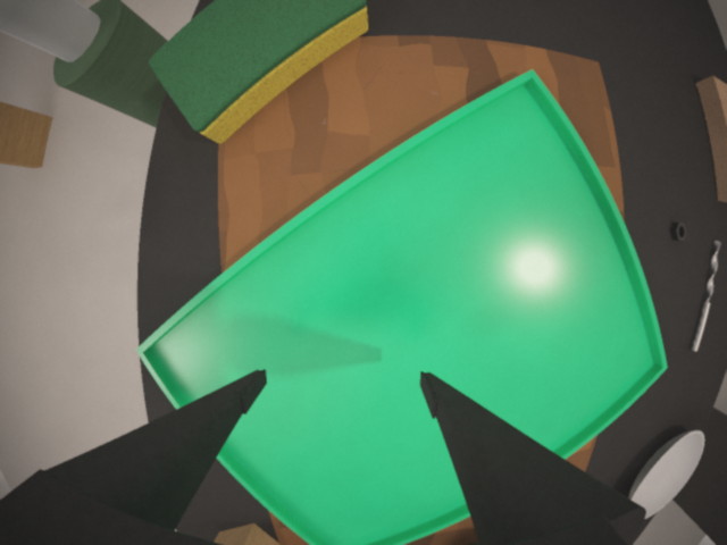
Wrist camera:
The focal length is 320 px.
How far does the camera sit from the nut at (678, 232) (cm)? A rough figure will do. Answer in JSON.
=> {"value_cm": 15}
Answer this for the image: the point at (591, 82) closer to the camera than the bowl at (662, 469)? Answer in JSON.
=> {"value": true}
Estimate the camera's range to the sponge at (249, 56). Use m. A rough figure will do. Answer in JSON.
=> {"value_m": 0.13}
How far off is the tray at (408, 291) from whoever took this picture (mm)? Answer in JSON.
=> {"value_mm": 164}
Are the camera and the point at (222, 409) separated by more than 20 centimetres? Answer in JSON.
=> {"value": false}
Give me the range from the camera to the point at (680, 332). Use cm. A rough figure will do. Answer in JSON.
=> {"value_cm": 16}
